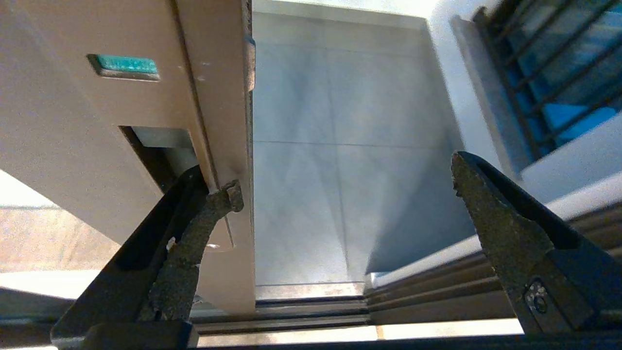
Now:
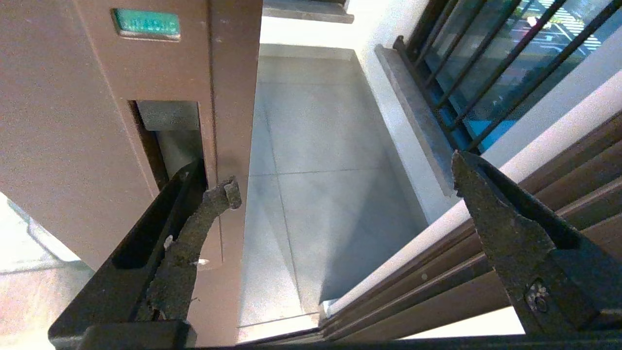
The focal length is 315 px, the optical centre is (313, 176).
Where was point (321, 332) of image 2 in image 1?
[365, 300]
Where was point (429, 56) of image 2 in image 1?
[513, 33]
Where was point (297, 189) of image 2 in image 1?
[353, 162]
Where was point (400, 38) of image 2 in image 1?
[482, 9]
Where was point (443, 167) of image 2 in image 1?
[510, 156]
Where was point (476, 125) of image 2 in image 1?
[557, 116]
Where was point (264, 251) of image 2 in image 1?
[317, 217]
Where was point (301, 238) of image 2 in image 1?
[353, 210]
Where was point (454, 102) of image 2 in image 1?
[534, 87]
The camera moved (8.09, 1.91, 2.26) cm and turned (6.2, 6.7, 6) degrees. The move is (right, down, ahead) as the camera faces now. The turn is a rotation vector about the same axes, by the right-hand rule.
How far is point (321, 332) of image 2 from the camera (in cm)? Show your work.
Same point in image 1: (365, 300)
Lens distortion: small
Corrected for the turn = (365, 300) rotated by (-6.2, -6.7, -6) degrees = (344, 334)
Shift in x = 344 − 321 = 23 px
Pixels from centre = 344 − 313 = 31 px
Depth = (focal length × move right − pixels from centre × move ahead) / shift = (315 × 8.09 − 31 × 2.26) / 23 = (2548.35 − 70.06) / 23 = 2478.29 / 23 = 107.8 cm
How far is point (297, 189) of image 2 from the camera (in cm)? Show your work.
Same point in image 1: (353, 162)
Lens distortion: small
Corrected for the turn = (353, 162) rotated by (-6.2, -6.7, -6) degrees = (316, 194)
Shift in x = 316 − 297 = 19 px
Pixels from centre = 316 − 313 = 3 px
Depth = (focal length × move right − pixels from centre × move ahead) / shift = (315 × 8.09 − 3 × 2.26) / 19 = (2548.35 − 6.78) / 19 = 2541.57 / 19 = 133.8 cm
